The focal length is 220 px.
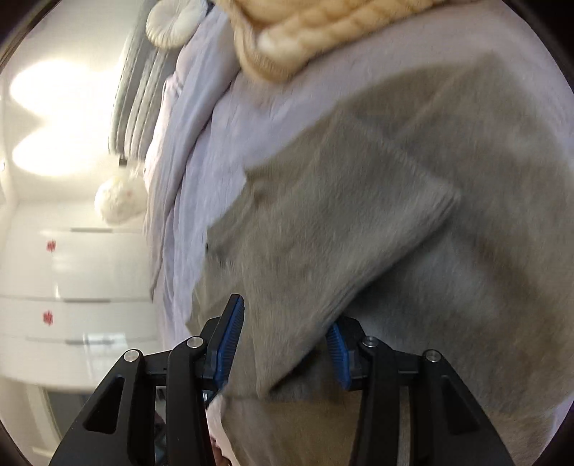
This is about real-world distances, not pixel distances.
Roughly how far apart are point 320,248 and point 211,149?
286mm

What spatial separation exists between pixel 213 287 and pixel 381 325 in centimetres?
18.7

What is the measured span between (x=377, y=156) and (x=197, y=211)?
0.309 m

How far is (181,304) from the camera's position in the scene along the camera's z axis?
40.4 centimetres

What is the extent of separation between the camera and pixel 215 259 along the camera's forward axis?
0.771ft

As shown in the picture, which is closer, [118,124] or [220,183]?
[220,183]

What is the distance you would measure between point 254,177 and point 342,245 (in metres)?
0.103

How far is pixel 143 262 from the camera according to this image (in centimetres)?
175.0

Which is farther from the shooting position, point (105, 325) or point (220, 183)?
point (105, 325)

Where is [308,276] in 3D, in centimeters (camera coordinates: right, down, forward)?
(1.2, 1.7, 11.2)

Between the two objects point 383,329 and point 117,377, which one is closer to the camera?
point 117,377

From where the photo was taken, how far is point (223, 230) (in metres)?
0.219

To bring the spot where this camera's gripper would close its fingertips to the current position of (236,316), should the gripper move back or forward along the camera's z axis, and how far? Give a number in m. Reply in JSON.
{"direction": "back", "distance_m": 0.034}

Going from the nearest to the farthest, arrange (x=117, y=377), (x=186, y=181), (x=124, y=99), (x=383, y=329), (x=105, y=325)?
(x=117, y=377) → (x=383, y=329) → (x=186, y=181) → (x=124, y=99) → (x=105, y=325)

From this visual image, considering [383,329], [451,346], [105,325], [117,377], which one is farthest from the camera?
[105,325]

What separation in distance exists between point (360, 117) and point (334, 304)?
9.7cm

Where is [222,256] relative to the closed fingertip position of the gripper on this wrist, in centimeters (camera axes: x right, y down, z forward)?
(-6.5, -2.3, 9.4)

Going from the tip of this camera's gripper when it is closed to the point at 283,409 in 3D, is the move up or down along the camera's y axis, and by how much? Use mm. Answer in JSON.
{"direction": "down", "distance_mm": 90}

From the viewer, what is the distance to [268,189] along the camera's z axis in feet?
0.529

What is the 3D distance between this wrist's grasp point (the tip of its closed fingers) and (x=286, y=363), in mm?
36

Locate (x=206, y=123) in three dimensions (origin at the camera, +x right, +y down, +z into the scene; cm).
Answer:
(-14.8, -22.9, 36.1)

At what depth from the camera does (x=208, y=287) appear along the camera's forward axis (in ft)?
0.806

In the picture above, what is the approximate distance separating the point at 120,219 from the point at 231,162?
1.980 metres

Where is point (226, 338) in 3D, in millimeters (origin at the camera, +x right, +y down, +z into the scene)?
(-22, 36, 77)

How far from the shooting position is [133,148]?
1.253m

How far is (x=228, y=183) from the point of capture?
0.810 ft

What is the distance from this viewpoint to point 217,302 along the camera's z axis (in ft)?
0.740
